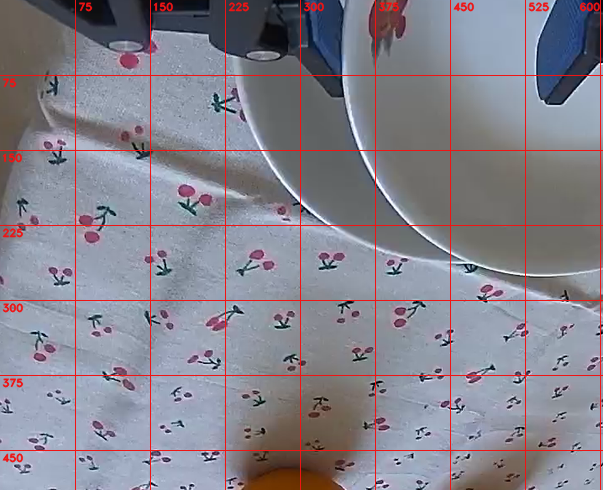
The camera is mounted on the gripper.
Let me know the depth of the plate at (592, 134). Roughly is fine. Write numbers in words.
Eighteen centimetres.

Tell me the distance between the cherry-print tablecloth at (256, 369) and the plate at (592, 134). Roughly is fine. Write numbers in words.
Twenty centimetres.

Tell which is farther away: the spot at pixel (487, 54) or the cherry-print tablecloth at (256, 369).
The cherry-print tablecloth at (256, 369).

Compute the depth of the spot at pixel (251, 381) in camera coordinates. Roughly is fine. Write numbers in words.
Thirty-one centimetres.

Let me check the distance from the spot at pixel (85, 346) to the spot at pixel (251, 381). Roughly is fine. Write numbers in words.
Nine centimetres.

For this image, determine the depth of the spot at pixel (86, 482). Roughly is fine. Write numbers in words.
Thirty-four centimetres.

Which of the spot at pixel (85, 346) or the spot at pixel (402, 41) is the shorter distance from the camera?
The spot at pixel (402, 41).

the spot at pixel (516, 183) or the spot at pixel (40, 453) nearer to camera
The spot at pixel (516, 183).

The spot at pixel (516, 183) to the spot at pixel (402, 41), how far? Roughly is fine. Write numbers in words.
Six centimetres.

